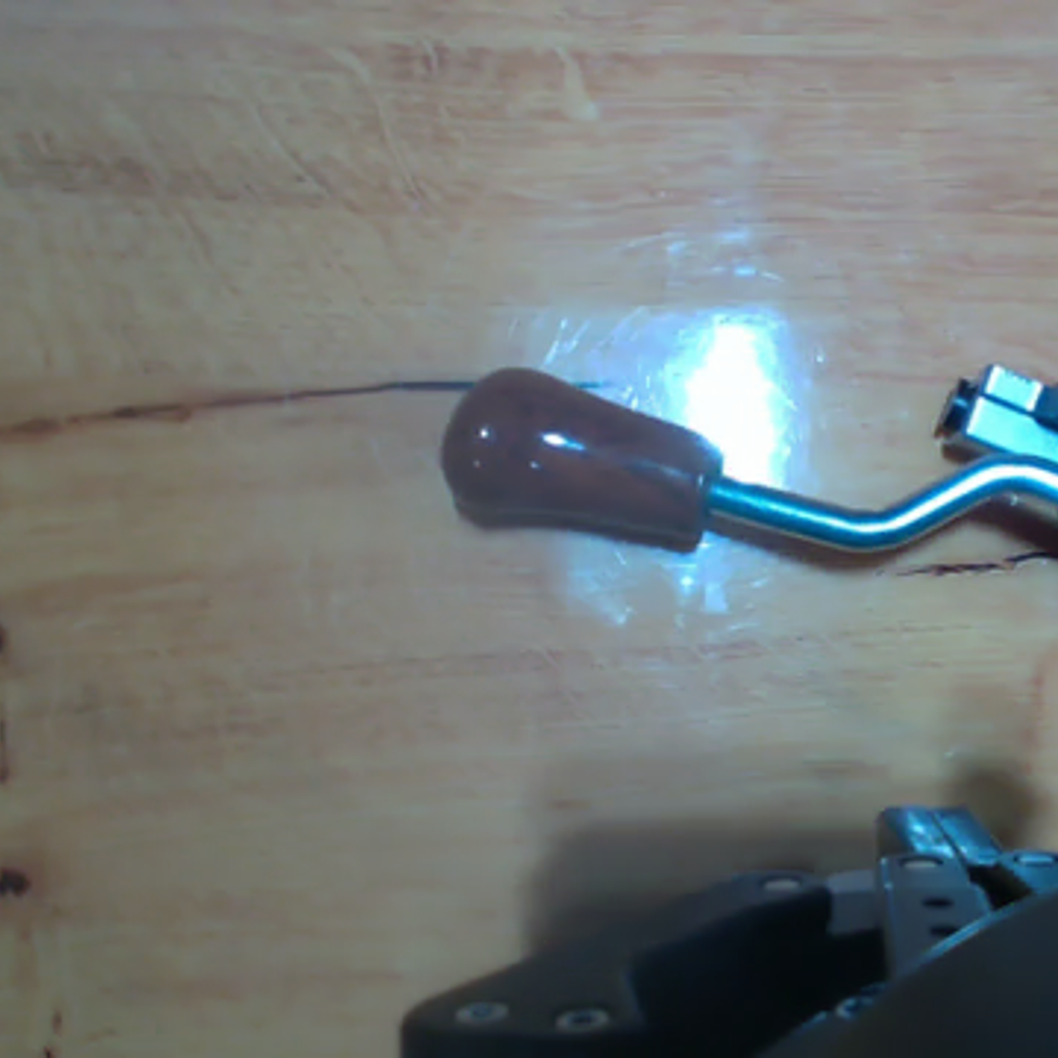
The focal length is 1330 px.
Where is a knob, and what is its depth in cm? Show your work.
Location: (556, 456)
Opposite edges: (446, 429), (702, 498)
Size in pixels = sqrt((702 - 446)**2 + (498 - 429)**2) = 265 px
Physical size ~ 7.2 cm
Distance = focal length * physical size / size in pixels = 1330 * 7.2 / 265 = 36.1 cm
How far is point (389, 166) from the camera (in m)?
0.407
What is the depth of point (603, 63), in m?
0.411
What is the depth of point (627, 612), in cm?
40.2
